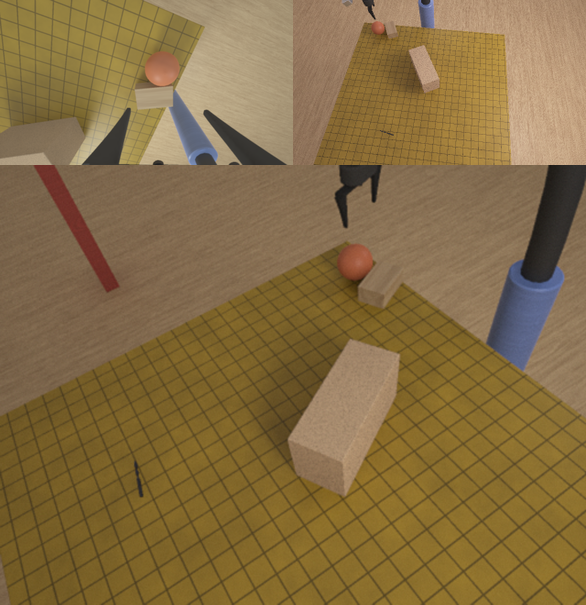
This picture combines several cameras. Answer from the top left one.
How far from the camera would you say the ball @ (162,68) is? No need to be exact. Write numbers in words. eighteen centimetres
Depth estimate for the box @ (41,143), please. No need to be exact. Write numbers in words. twenty-one centimetres
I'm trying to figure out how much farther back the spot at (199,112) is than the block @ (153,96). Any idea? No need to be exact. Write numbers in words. one hundred seventeen centimetres
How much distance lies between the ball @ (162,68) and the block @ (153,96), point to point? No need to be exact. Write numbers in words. seven centimetres
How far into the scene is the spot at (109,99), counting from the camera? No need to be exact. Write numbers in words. twenty-seven centimetres
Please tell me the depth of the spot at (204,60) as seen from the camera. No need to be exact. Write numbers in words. one hundred sixteen centimetres
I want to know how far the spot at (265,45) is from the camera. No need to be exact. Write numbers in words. one hundred twelve centimetres
